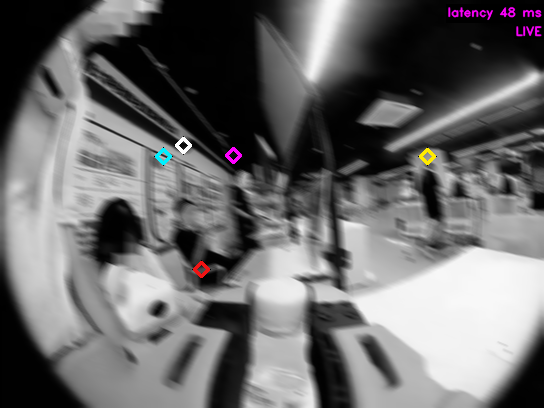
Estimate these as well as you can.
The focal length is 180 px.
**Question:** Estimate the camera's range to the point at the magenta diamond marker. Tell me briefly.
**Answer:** Estimated at 482 cm.

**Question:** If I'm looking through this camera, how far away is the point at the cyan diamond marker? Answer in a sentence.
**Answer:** That's 187 cm.

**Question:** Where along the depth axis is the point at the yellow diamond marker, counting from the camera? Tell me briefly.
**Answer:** 384 cm.

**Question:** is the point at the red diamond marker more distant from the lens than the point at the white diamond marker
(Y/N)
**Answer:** N.

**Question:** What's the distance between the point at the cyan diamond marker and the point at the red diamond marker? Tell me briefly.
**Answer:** About 152 cm.

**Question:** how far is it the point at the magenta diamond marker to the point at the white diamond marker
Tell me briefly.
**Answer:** Around 246 cm, point to point.

